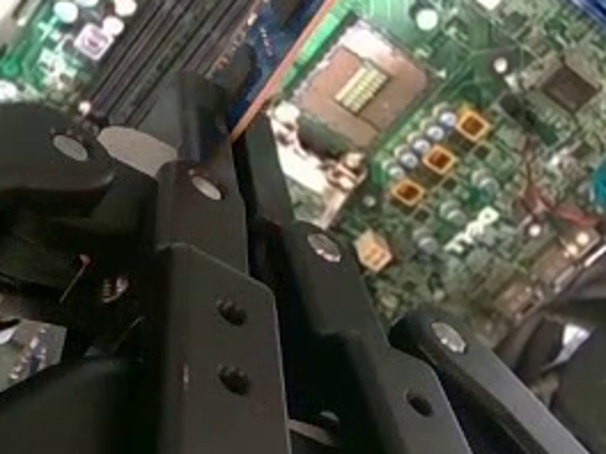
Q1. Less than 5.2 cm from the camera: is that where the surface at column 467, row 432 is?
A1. no

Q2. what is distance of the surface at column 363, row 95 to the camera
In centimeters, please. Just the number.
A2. 35.6

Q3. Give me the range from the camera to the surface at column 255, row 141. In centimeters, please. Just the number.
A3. 14.4

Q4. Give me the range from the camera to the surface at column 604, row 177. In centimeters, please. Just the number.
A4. 38.8

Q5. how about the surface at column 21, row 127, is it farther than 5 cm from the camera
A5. yes

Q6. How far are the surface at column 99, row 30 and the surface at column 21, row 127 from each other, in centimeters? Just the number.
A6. 22.3

